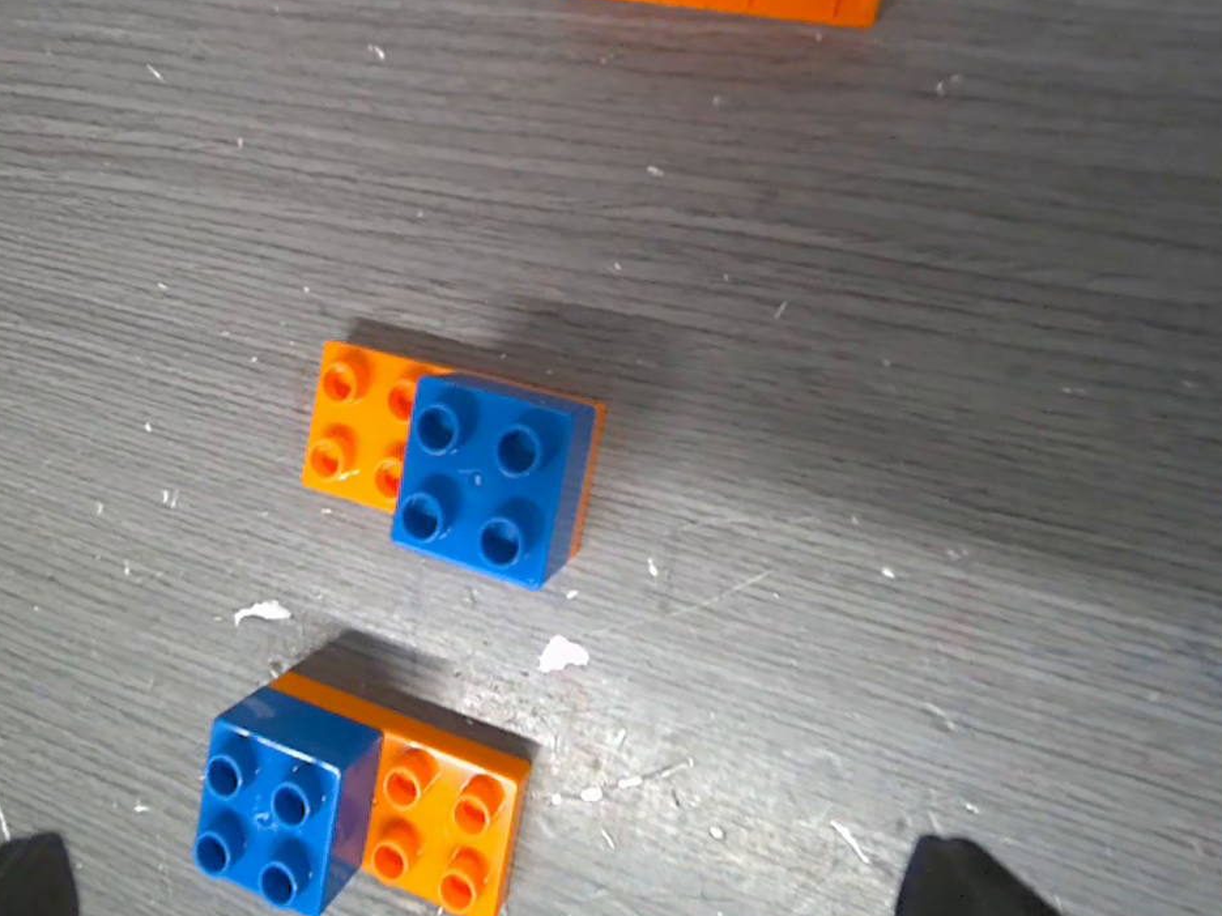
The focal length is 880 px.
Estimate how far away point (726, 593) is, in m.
0.178
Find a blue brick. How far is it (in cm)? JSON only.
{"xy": [293, 761], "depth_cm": 18.2}
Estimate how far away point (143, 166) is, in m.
0.221
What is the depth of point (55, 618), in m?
0.237
